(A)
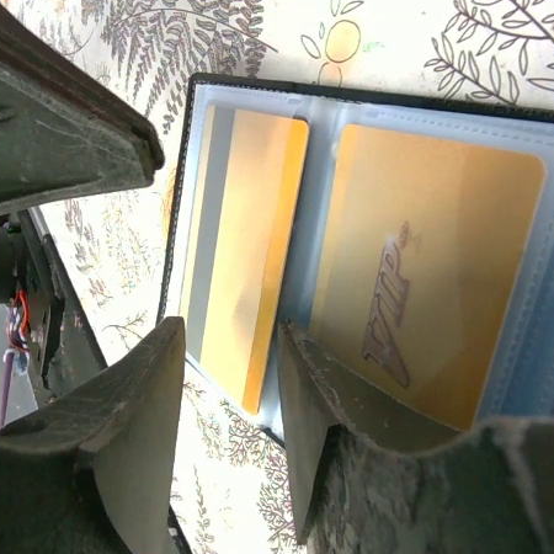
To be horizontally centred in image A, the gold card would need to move left.
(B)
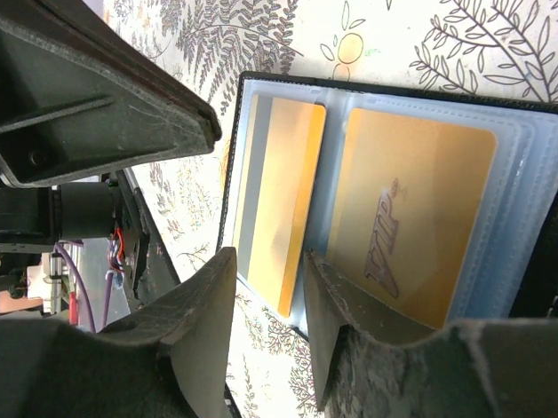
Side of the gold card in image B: right.
